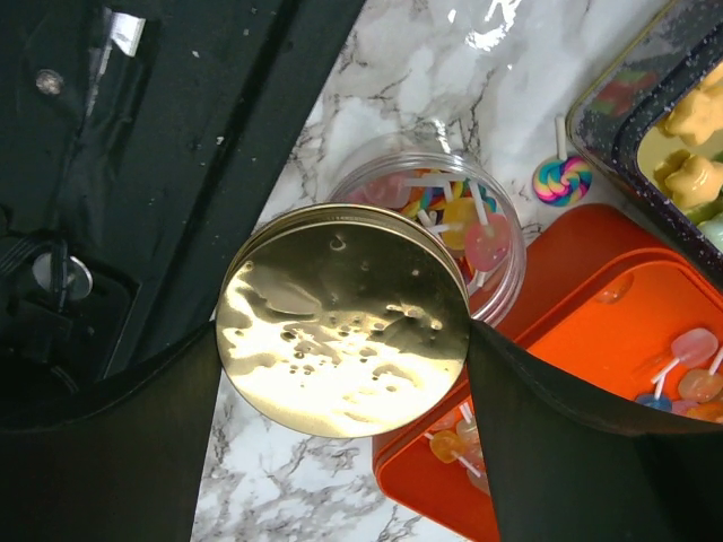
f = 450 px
(1) Quick check: the dented gold lid at column 342, row 316 wider than 4 cm?
Solution: yes
(2) Estimate the distance that separates the shallow orange plastic tray at column 611, row 344 and the dented gold lid at column 342, row 316. Use cm.
Solution: 19.4 cm
(3) Which one is farther, camera-wise: the shallow orange plastic tray at column 611, row 344 or the dented gold lid at column 342, row 316?
Solution: the shallow orange plastic tray
